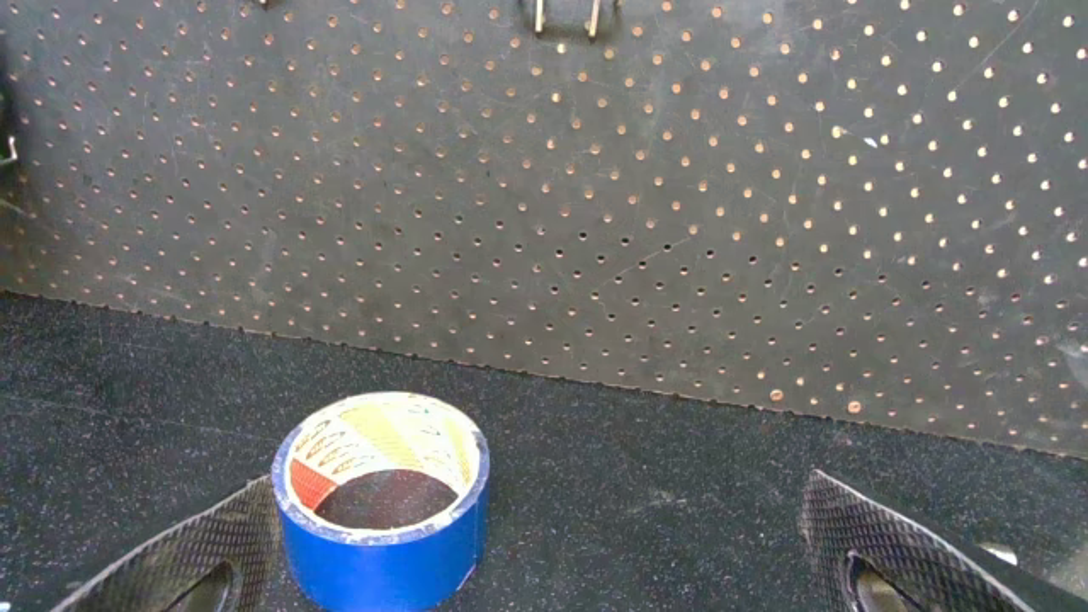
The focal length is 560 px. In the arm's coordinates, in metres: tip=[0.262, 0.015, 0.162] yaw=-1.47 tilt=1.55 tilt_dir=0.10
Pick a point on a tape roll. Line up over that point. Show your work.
Tape roll: at (398, 568)
Going straight down, the gripper lands: below the picture
Error right in the picture ≈ -0.045 m
Error up in the picture ≈ 0.065 m
Picture right, in the arm's axes = (cos(yaw), sin(yaw)) = (cos(-1.47), sin(-1.47)) = (0.101, -0.995)
Picture up, in the arm's axes = (-sin(yaw), cos(yaw)) = (0.995, 0.101)
Move = error right × picture right + error up × picture up = -0.045 × (0.101, -0.995) + 0.065 × (0.995, 0.101) = (0.060, 0.051) m
Goal = tip + move = (0.262, 0.015) + (0.060, 0.051) = (0.322, 0.066) m
Length of the move = √(0.060² + 0.051²) = 0.079 m
Lined up already (within 0.02 m)? 0.079 ≥ 0.02, so no
